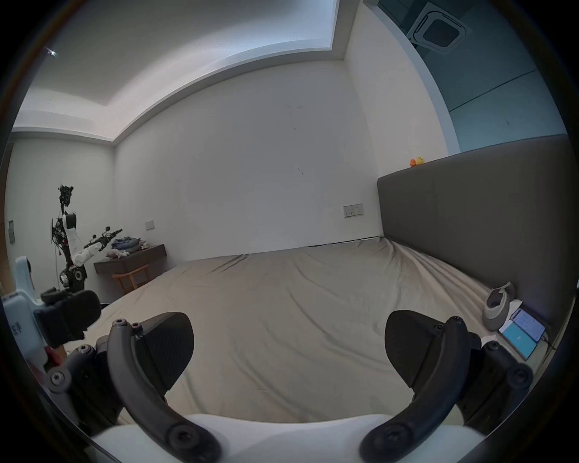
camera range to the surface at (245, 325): 0.54 m
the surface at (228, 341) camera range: 0.46 m
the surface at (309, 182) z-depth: 1.38 m
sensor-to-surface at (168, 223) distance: 1.54 m
